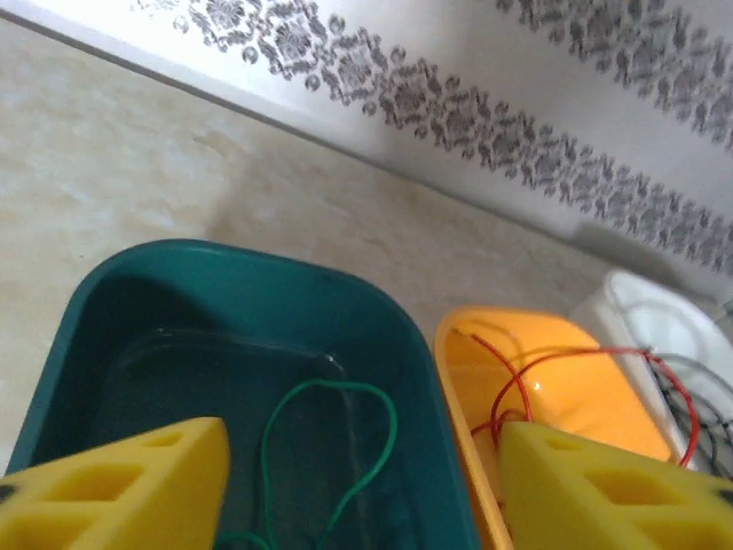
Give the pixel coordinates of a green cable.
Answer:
(351, 385)

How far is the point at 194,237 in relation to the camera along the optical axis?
296 millimetres

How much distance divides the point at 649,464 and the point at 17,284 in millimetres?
269

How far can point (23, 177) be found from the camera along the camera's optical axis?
10.46 inches

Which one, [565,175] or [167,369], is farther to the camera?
[565,175]

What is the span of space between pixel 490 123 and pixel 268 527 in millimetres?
410

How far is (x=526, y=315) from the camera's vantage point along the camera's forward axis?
0.30m

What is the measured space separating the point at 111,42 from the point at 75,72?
0.186ft

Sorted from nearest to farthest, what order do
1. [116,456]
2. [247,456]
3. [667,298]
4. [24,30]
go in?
[116,456] < [247,456] < [24,30] < [667,298]

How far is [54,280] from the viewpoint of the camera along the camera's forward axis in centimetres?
23.5

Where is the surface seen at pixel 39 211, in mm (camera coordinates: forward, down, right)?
(256, -39, -184)

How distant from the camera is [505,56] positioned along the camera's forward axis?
1.341 ft

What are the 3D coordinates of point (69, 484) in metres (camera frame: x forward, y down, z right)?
(0.068, 0.031, -0.044)

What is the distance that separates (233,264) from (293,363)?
7.7 cm

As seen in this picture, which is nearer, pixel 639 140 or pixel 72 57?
pixel 72 57

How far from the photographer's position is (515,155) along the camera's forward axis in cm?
48.7

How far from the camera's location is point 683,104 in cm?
45.1

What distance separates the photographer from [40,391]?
143 mm
